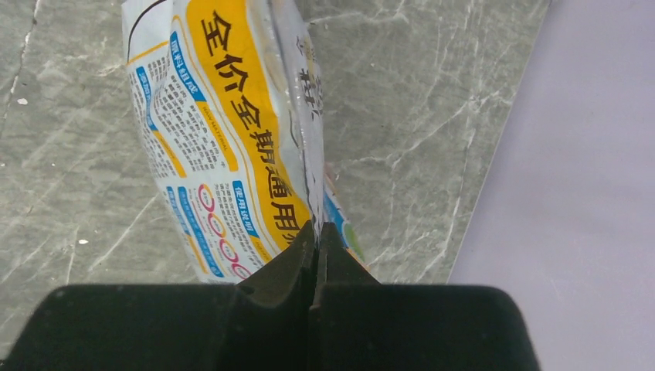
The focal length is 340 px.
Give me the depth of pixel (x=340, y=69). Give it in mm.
420 mm

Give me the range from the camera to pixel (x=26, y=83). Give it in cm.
30.2 cm

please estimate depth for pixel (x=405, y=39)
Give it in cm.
44.9 cm

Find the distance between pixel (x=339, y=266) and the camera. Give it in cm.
9.0 cm

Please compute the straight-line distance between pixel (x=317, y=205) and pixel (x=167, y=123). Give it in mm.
114 mm

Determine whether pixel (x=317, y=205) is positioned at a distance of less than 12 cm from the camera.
No

